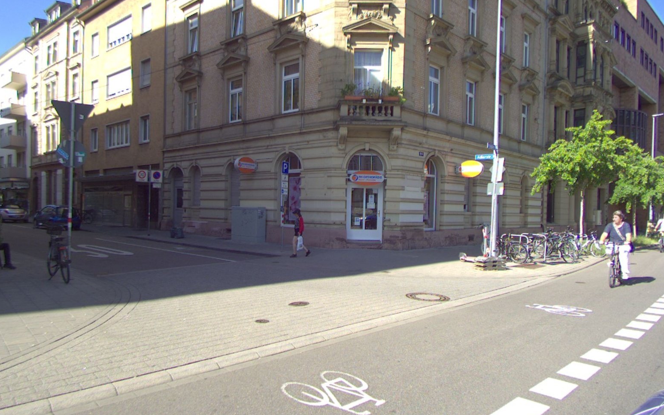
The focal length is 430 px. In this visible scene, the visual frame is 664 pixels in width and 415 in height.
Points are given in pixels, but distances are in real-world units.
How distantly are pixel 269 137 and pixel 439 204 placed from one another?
25.7 ft

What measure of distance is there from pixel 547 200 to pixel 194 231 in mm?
20178

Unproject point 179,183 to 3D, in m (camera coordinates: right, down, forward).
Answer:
(-8.44, -1.32, 22.95)

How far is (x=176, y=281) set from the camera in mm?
8672

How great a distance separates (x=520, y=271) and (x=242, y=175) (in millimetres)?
12144

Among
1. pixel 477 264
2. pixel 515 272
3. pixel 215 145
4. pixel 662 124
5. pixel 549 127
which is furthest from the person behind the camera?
pixel 662 124

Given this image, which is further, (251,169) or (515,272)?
(251,169)

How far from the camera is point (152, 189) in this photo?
24.8 m

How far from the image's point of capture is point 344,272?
10.8 m

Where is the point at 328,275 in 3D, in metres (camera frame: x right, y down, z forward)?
(-0.09, 1.55, 10.14)

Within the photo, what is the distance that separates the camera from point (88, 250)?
46.4ft

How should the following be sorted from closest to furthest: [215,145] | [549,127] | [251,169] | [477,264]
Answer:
[477,264]
[251,169]
[215,145]
[549,127]

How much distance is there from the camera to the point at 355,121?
15.4 meters

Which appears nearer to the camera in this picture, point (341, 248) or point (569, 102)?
point (341, 248)

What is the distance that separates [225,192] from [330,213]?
635 centimetres

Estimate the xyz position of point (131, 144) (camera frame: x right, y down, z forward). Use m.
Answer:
(-12.38, -3.75, 25.35)

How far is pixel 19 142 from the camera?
119ft

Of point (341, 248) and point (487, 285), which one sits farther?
point (341, 248)

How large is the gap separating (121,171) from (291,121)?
48.7 ft

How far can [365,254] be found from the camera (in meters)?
14.4

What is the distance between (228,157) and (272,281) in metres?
12.1

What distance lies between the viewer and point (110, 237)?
1979 cm

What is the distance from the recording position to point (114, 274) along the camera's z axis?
9.57m
